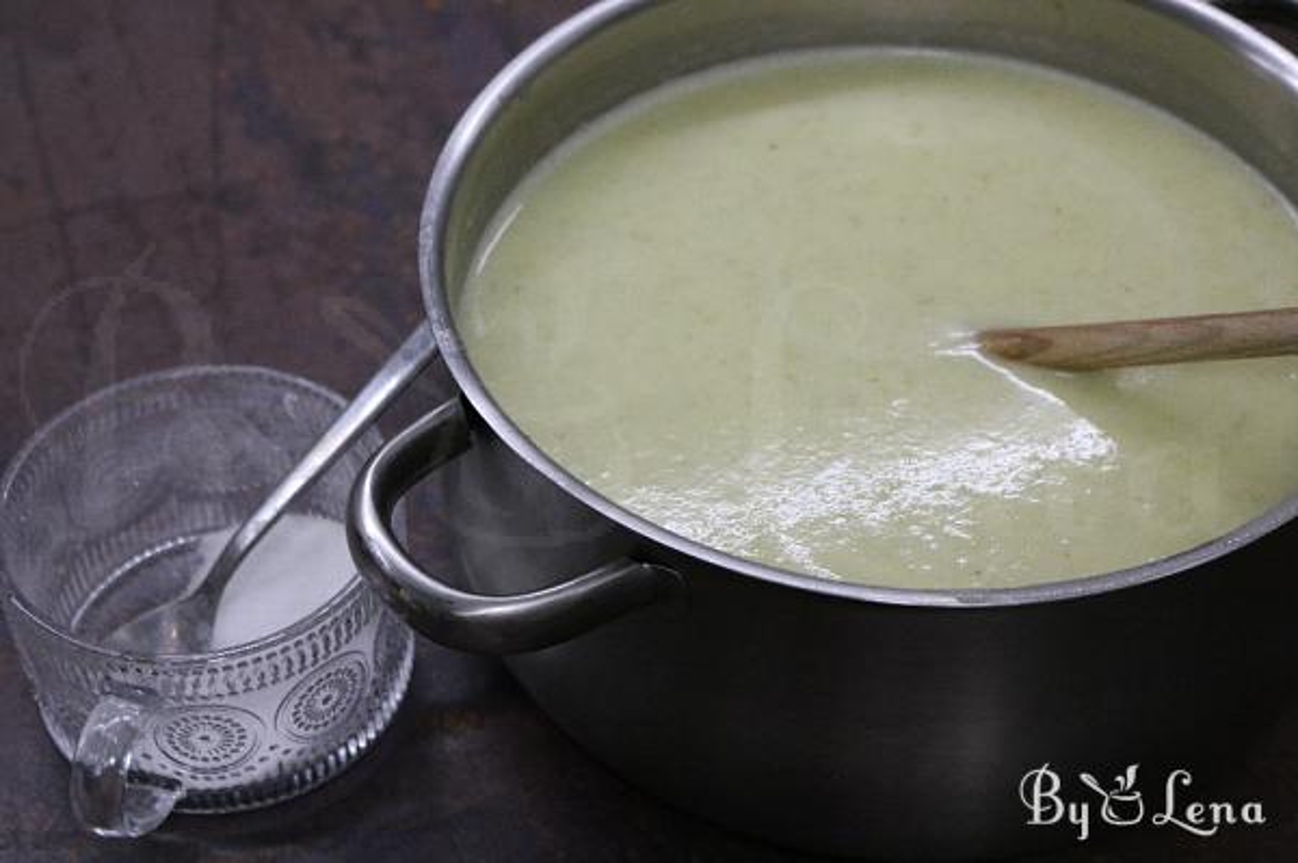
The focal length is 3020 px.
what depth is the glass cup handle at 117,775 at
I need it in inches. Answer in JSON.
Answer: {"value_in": 29.4}
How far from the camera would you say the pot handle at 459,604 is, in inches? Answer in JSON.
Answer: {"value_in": 26.9}
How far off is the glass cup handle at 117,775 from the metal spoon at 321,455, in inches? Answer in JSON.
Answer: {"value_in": 4.3}
